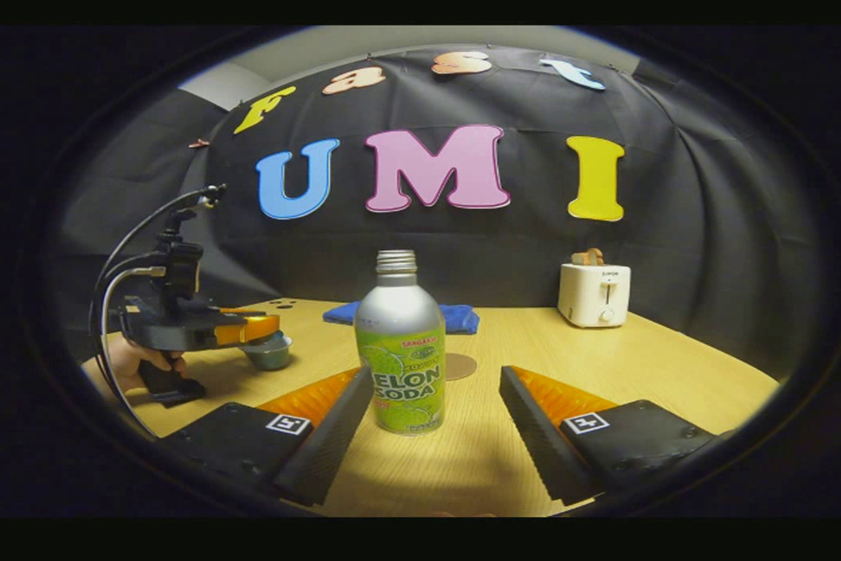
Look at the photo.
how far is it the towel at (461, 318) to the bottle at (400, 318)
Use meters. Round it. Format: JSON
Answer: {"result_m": 0.36}
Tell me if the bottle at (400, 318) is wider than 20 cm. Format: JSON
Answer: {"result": false}
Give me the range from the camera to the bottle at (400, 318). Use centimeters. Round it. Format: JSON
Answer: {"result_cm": 17}
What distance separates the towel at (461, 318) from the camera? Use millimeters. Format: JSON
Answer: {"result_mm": 514}
